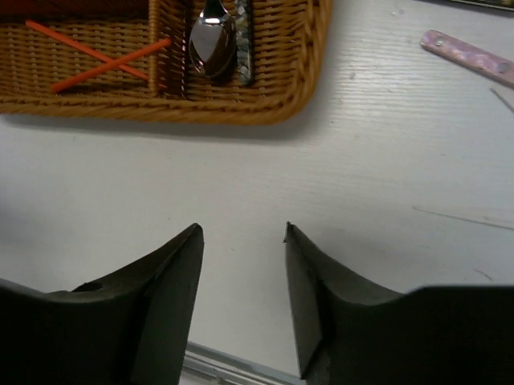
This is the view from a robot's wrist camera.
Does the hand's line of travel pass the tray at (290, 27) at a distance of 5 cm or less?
yes

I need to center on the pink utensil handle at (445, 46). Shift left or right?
right

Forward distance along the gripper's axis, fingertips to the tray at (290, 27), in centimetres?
18.5 cm

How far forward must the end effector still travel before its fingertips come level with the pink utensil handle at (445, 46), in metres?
0.147 m

